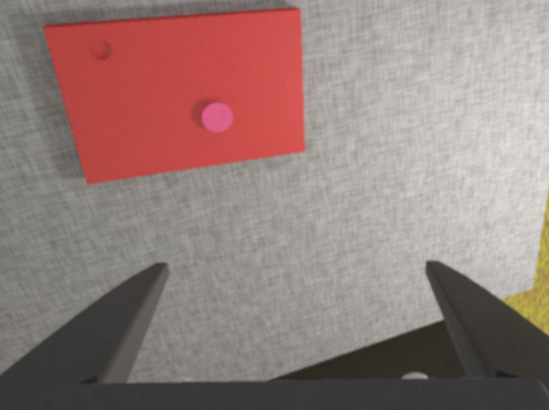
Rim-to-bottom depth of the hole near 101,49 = 0.003 metres
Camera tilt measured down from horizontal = 57°
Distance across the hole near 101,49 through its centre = 0.016 metres
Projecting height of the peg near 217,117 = 0.006 metres
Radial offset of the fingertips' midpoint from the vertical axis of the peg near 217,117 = 0.057 metres
